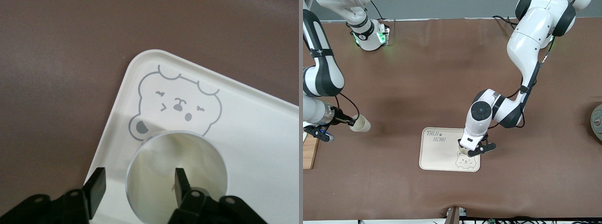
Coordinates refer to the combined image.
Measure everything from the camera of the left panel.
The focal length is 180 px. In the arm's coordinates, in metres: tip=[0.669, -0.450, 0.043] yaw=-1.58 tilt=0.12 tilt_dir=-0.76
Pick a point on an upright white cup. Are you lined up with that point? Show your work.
Upright white cup: pixel (156, 186)
Going straight down, the gripper lands at: (139, 177)
Error right in the picture ≈ 0.018 m
Error up in the picture ≈ -0.014 m
Picture right, in the arm's axes = (cos(yaw), sin(yaw)) = (cos(-1.58), sin(-1.58)) = (-0.009, -1.000)
Picture up, in the arm's axes = (-sin(yaw), cos(yaw)) = (1.000, -0.009)
Move = error right · picture right + error up · picture up = 0.018 · (-0.009, -1.000) + (-0.014) · (1.000, -0.009) = (-0.014, -0.018) m
New position = tip + move = (0.669, -0.450) + (-0.014, -0.018) = (0.655, -0.468) m
Distance to move = √((-0.014)² + (-0.018)²) = 0.023 m
Lined up (within 0.02 m)? 0.023 ≥ 0.02, so no
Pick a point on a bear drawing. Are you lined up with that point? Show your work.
Bear drawing: pixel (177, 105)
Going straight down, the gripper lands at: (139, 177)
Error right in the picture ≈ 0.047 m
Error up in the picture ≈ 0.071 m
Picture right, in the arm's axes = (cos(yaw), sin(yaw)) = (cos(-1.58), sin(-1.58)) = (-0.009, -1.000)
Picture up, in the arm's axes = (-sin(yaw), cos(yaw)) = (1.000, -0.009)
Move = error right · picture right + error up · picture up = 0.047 · (-0.009, -1.000) + 0.071 · (1.000, -0.009) = (0.071, -0.048) m
New position = tip + move = (0.669, -0.450) + (0.071, -0.048) = (0.740, -0.498) m
Distance to move = √(0.071² + (-0.048)²) = 0.086 m
Lined up (within 0.02 m)? 0.086 ≥ 0.02, so no
